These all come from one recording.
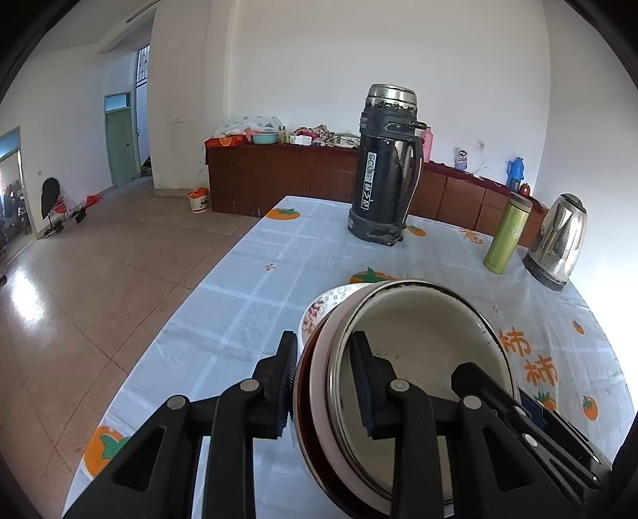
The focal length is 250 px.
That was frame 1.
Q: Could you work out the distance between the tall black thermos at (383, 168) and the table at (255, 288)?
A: 12.6 inches
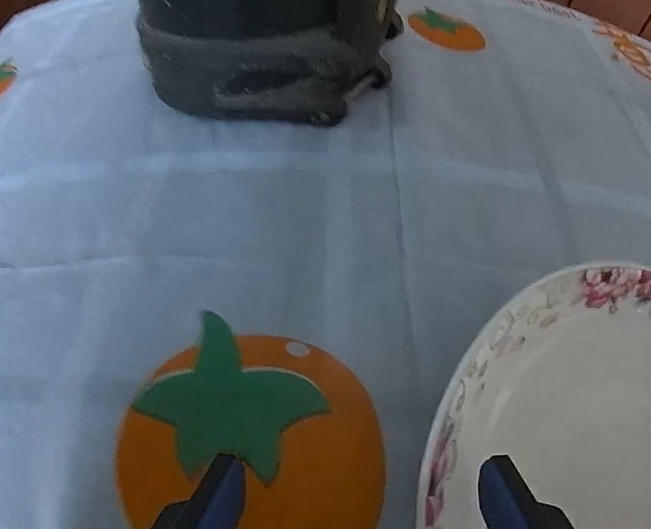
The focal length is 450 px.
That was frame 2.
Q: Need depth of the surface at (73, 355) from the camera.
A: 5.7 inches
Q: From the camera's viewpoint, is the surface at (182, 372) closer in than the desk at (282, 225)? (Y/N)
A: Y
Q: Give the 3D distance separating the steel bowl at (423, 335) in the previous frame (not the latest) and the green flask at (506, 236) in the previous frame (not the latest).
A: 18.4 inches
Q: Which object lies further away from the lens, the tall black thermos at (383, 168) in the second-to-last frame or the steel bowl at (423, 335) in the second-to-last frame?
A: The tall black thermos
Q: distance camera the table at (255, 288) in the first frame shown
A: 14.8 inches
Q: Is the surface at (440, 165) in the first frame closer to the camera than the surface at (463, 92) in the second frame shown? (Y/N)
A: N
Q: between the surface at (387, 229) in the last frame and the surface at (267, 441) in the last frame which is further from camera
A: The surface at (387, 229) in the last frame
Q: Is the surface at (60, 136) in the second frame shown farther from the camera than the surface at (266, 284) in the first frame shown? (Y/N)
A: N
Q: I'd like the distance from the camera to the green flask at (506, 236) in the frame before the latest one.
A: 16.6 inches
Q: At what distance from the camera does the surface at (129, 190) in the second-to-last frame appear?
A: 142.4 inches
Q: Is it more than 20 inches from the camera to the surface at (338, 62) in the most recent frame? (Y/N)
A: N
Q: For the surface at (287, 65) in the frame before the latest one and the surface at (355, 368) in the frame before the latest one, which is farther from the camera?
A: The surface at (287, 65) in the frame before the latest one
